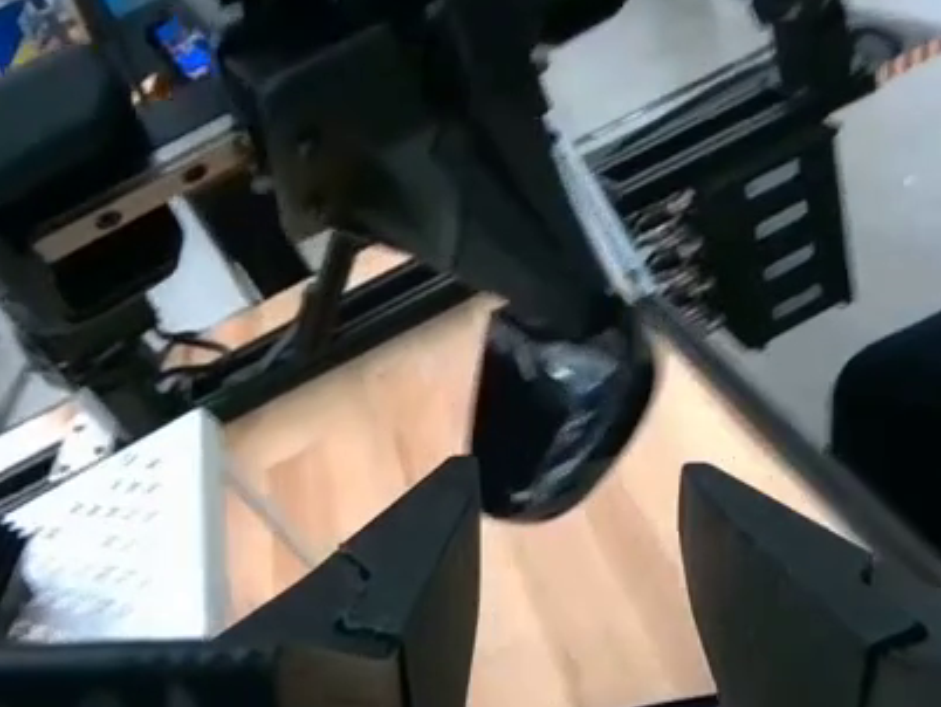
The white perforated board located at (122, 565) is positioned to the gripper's left.
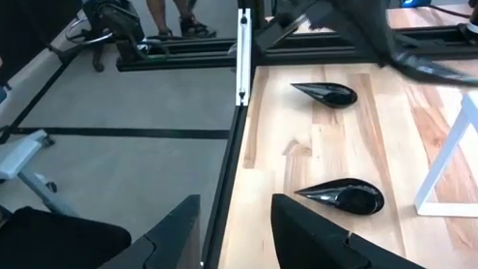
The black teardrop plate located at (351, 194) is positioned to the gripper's right.
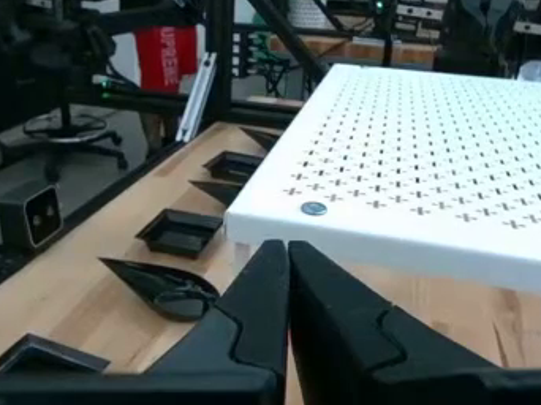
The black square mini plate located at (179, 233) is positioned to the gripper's left.
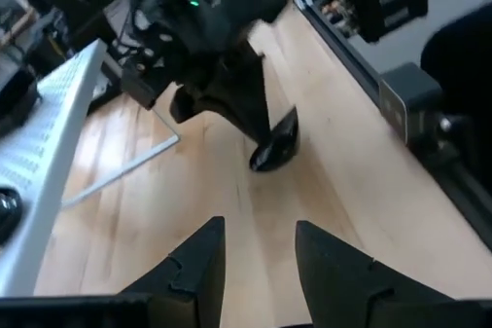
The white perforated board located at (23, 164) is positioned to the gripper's left.
